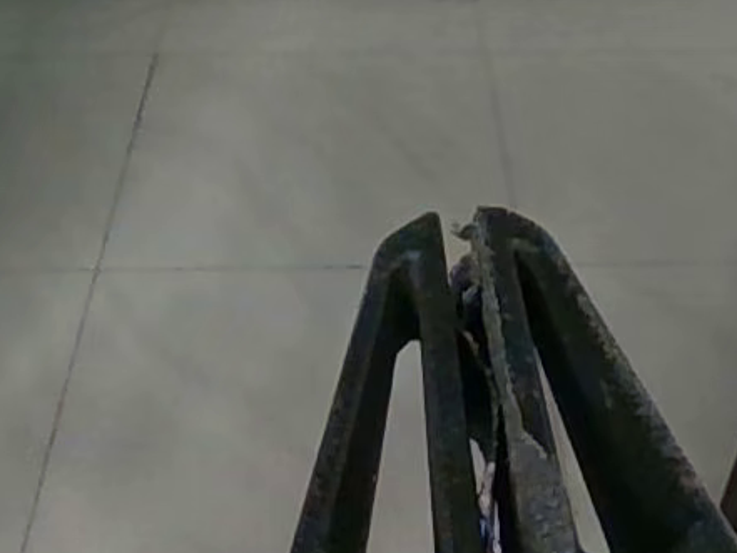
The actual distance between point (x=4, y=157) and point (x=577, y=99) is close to 0.9m.
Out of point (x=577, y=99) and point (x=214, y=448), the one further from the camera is point (x=577, y=99).
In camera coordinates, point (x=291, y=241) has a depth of 1.5m.
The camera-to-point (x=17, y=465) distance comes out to 1.2m.
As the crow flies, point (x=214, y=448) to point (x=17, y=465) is 0.2m.
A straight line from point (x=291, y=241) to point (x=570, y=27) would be 0.7m long.
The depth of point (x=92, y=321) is 1.4m.
